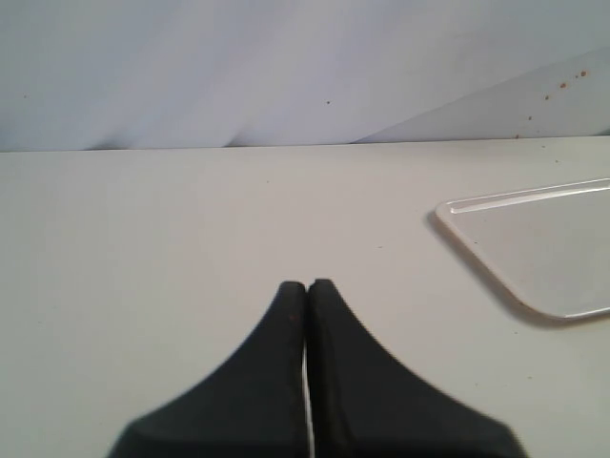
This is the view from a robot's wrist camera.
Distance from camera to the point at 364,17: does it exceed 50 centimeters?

Yes.

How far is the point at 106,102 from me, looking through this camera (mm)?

646

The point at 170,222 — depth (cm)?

51.7

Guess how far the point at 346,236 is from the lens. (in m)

0.489

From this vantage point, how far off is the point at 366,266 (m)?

0.443

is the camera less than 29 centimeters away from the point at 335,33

No.

